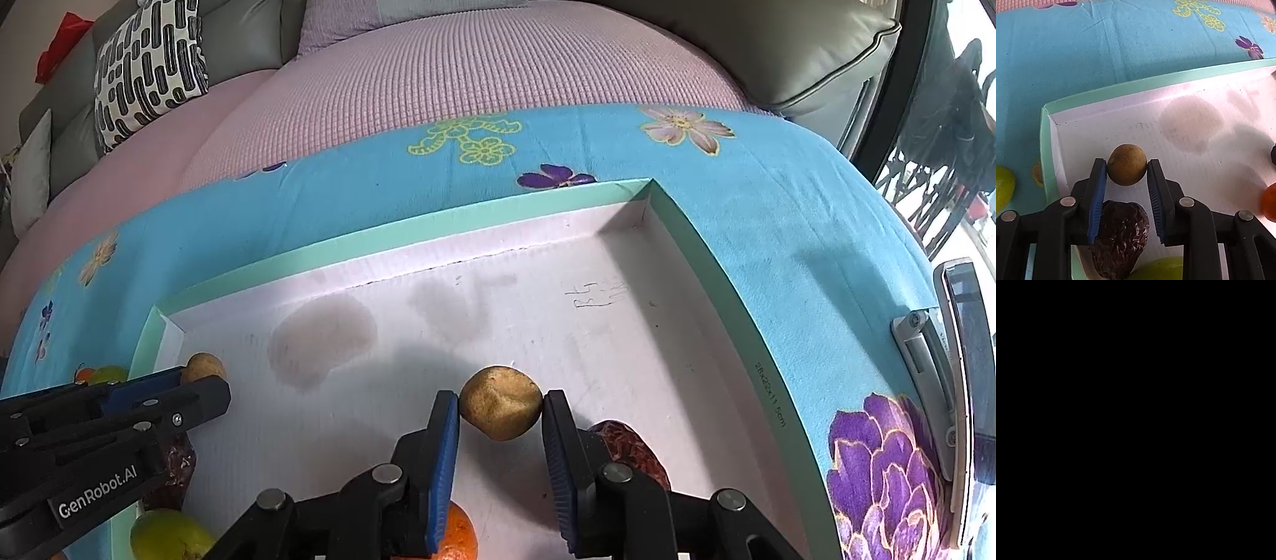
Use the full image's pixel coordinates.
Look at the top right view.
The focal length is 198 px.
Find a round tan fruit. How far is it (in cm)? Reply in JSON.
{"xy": [1127, 165], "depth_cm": 10.9}
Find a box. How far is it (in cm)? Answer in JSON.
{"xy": [1045, 143], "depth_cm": 11.6}
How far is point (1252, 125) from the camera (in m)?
0.17
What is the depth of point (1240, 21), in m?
0.25
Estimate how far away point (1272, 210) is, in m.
0.11
